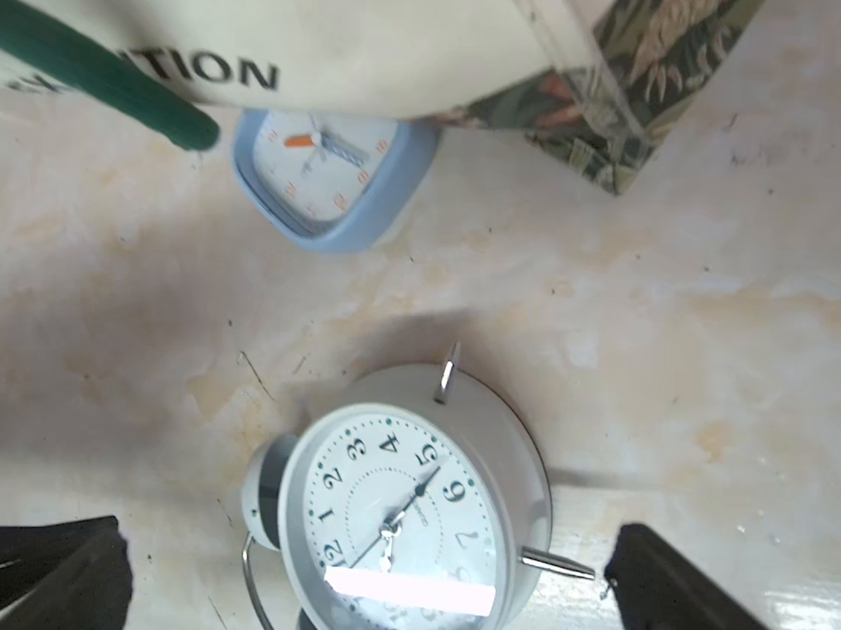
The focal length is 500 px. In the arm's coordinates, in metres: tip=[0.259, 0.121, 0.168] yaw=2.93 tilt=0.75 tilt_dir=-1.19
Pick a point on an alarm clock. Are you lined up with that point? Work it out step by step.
Alarm clock: at (327, 172)
Going straight down, the gripper lands at: (521, 442)
Offset right in the picture ≈ -0.089 m
Offset up in the picture ≈ 0.121 m
Picture right, in the arm's axes = (cos(yaw), sin(yaw)) = (cos(2.93), sin(2.93)) = (-0.978, 0.210)
Picture up, in the arm's axes = (-sin(yaw), cos(yaw)) = (-0.210, -0.978)
Move = offset right * picture right + offset up * picture up = -0.089 * (-0.978, 0.210) + 0.121 * (-0.210, -0.978) = (0.062, -0.137) m
New position = tip + move = (0.259, 0.121) + (0.062, -0.137) = (0.321, -0.016) m
Distance to move = sqrt(0.062^2 + (-0.137)^2) = 0.150 m
Lined up (within 0.02 m)? 0.150 >= 0.02, so no
